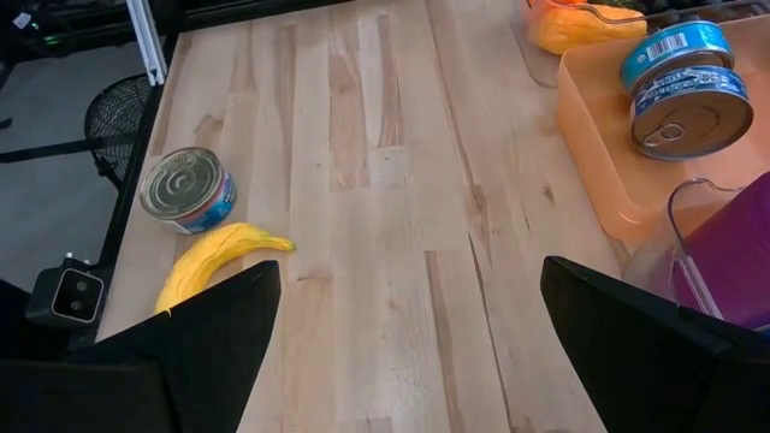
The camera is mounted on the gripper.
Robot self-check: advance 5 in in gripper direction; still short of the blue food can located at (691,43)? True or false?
true
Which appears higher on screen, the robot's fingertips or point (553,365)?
the robot's fingertips
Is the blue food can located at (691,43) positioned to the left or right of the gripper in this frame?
right
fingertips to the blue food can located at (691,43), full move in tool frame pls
10.1 in to the right, 3.0 in up and 10.7 in forward
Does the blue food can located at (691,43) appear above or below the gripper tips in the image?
above
